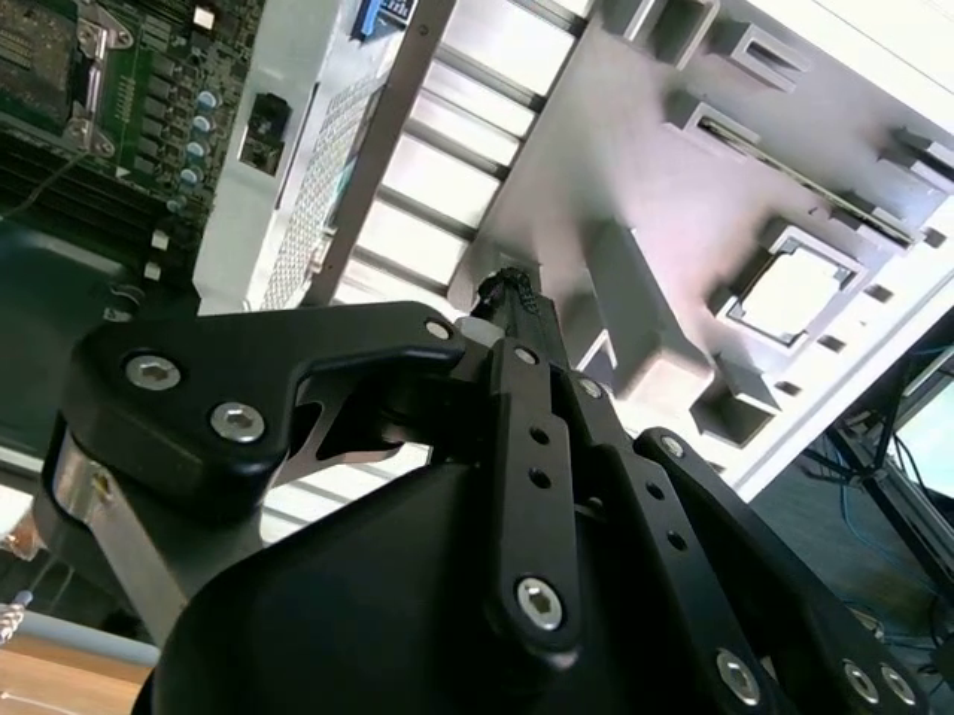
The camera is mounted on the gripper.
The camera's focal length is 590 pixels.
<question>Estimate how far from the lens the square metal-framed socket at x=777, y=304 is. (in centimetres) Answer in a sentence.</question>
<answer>The square metal-framed socket at x=777, y=304 appears at a camera distance of 33.6 cm.</answer>
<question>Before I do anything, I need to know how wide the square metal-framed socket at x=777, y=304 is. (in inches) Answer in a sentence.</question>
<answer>Edge to edge, the square metal-framed socket at x=777, y=304 spans 2.5 in.</answer>
